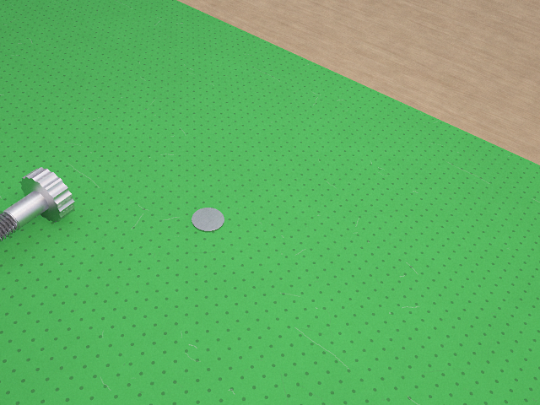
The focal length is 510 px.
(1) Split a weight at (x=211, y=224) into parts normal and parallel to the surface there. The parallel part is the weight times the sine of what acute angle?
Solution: Around 0 deg
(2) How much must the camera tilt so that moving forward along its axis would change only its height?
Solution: Around 46 deg
